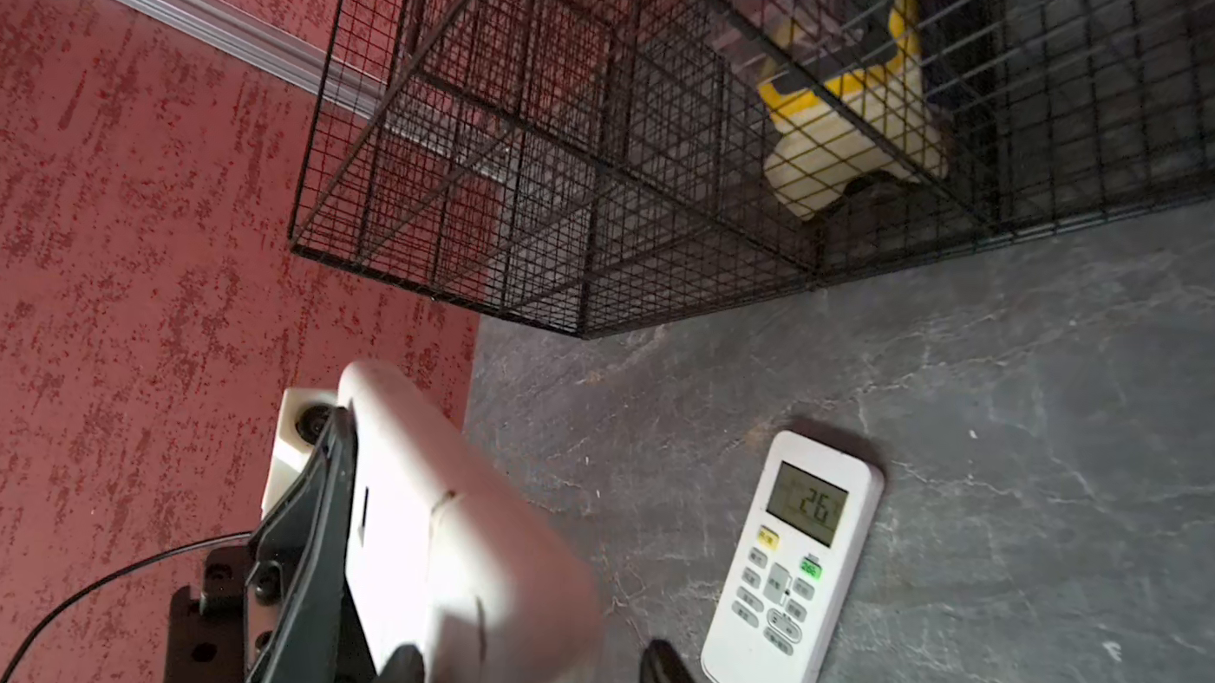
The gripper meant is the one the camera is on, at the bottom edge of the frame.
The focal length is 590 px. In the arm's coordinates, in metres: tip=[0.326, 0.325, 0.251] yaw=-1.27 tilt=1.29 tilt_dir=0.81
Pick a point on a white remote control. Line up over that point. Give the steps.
White remote control: at (819, 490)
Where the gripper would land: (517, 673)
Offset right in the image ≈ -0.074 m, after correcting for the viewing angle (in raw pixels, the point is right of the landing spot)
Offset up in the image ≈ 0.079 m
Image right, in the arm's axes = (cos(yaw), sin(yaw)) = (cos(-1.27), sin(-1.27)) = (0.296, -0.955)
Image up, in the arm's axes = (-sin(yaw), cos(yaw)) = (0.955, 0.296)
Move = offset right × image right + offset up × image up = -0.074 × (0.296, -0.955) + 0.079 × (0.955, 0.296) = (0.054, 0.094) m
New position = tip + move = (0.326, 0.325) + (0.054, 0.094) = (0.380, 0.419) m
Distance to move = √(0.054² + 0.094²) = 0.108 m
Lined up to begin with (within 0.02 m)? 0.108 ≥ 0.02, so no
